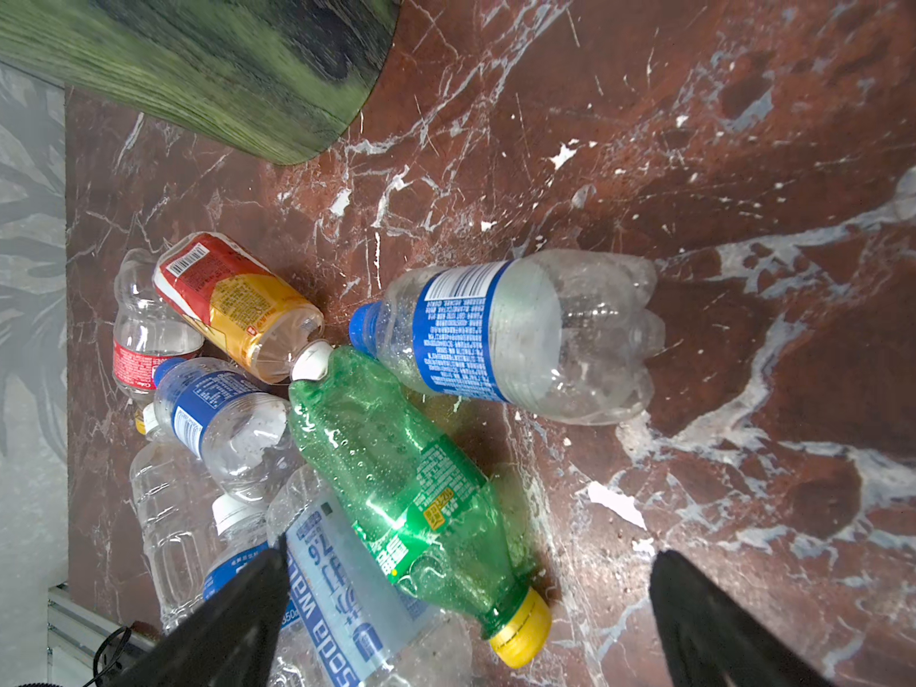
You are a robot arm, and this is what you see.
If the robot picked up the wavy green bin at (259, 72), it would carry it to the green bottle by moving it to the right in the frame.
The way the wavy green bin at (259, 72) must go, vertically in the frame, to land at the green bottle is down.
